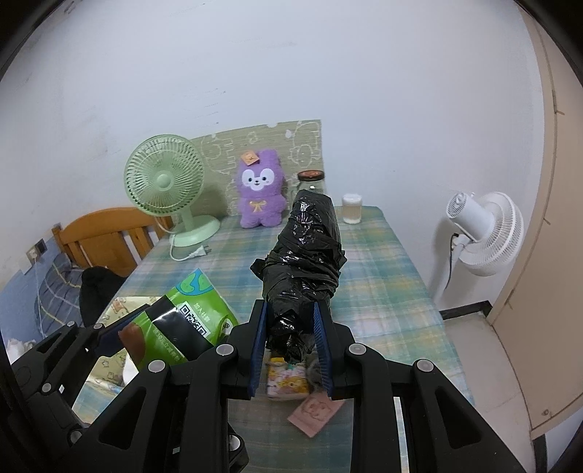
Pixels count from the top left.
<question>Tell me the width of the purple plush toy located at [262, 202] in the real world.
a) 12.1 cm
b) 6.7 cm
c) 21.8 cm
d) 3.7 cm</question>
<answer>a</answer>
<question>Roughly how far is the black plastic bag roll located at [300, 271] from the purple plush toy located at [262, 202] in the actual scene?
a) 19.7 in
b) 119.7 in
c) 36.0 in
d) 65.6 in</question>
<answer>a</answer>
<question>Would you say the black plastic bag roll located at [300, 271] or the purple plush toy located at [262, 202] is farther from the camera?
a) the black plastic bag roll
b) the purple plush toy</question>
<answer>b</answer>
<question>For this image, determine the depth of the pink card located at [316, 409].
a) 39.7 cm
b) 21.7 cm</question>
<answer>b</answer>
